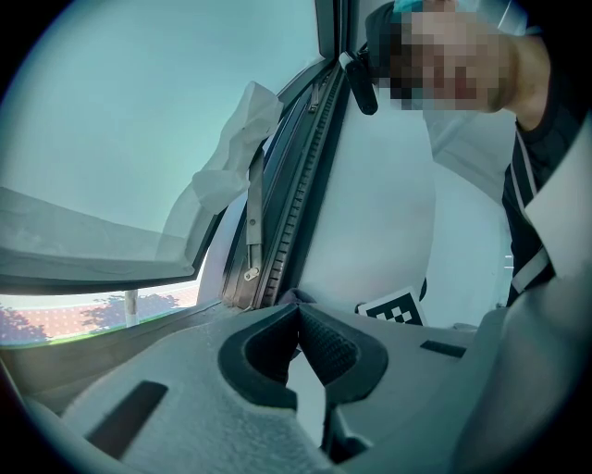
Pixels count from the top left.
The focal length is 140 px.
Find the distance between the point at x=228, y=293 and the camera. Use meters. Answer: 0.267 meters, roughly.
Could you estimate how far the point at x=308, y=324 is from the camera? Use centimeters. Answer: It's about 8.8 centimeters away.
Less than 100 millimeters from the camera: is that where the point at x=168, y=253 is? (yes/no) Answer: No.
